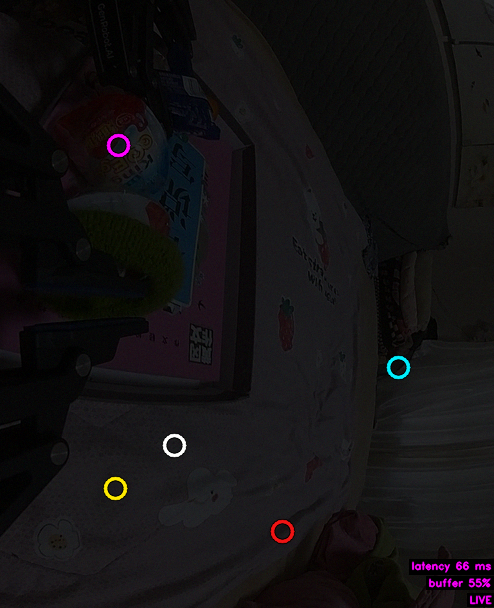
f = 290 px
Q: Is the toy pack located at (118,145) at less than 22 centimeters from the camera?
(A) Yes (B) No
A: (A) Yes
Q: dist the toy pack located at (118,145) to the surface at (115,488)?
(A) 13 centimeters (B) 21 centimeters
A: (B) 21 centimeters
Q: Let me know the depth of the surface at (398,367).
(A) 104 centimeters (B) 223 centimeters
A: (B) 223 centimeters
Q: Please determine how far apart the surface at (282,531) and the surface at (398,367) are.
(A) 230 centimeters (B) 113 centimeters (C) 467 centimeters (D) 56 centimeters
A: (A) 230 centimeters
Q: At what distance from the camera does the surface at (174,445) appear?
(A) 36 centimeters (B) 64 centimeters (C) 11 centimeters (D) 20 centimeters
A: (D) 20 centimeters
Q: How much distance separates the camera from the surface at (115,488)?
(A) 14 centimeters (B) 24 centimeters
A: (A) 14 centimeters
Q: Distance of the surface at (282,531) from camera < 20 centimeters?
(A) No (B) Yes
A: (A) No
